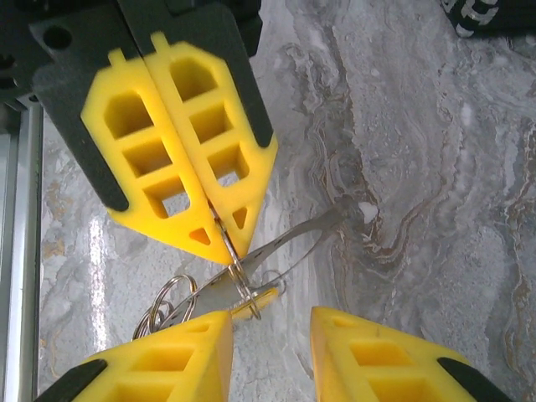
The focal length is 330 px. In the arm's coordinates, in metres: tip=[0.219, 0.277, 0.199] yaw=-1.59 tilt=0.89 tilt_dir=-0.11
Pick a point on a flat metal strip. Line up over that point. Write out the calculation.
Flat metal strip: pixel (311, 225)
Going straight down, the gripper lands at: (247, 344)
Offset right in the image: about 0.058 m
Offset up in the image: about 0.100 m
Image right, in the arm's axes = (cos(yaw), sin(yaw)) = (cos(-1.59), sin(-1.59)) = (-0.019, -1.000)
Image up, in the arm's axes = (-sin(yaw), cos(yaw)) = (1.000, -0.019)
Move = offset right * image right + offset up * image up = 0.058 * (-0.019, -1.000) + 0.100 * (1.000, -0.019) = (0.099, -0.060) m
Target = tip + move = (0.219, 0.277) + (0.099, -0.060) = (0.318, 0.217) m
Distance to move = sqrt(0.099^2 + (-0.060)^2) = 0.116 m
Lined up already (within 0.02 m)? 0.116 >= 0.02, so no
